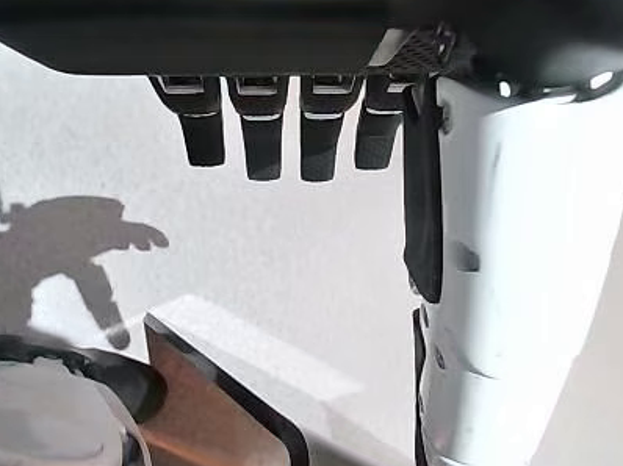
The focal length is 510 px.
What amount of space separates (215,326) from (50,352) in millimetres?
178

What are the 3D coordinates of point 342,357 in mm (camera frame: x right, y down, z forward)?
(41, 169, 700)

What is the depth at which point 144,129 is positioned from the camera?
56.8 centimetres

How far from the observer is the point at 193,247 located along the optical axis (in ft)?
1.932

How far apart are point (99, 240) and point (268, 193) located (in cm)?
22.4

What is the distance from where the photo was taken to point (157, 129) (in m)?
0.576

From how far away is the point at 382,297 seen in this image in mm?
756

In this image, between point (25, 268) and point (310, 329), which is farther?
point (310, 329)

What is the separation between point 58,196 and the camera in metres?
0.507

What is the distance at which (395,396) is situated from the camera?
74.5 centimetres

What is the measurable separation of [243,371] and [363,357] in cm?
19.0

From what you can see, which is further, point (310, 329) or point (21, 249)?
point (310, 329)

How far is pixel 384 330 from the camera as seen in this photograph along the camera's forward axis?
0.749 m

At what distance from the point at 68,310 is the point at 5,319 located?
55mm

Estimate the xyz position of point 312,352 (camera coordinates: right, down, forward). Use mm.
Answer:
(0, 157, 674)

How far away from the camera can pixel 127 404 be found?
51.3 centimetres

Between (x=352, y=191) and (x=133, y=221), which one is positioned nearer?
(x=133, y=221)

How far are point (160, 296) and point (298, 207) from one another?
224mm

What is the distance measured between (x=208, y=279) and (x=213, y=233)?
5.5cm

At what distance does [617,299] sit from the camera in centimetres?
124.3

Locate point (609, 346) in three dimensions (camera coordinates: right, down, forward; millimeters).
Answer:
(676, 256, 1184)
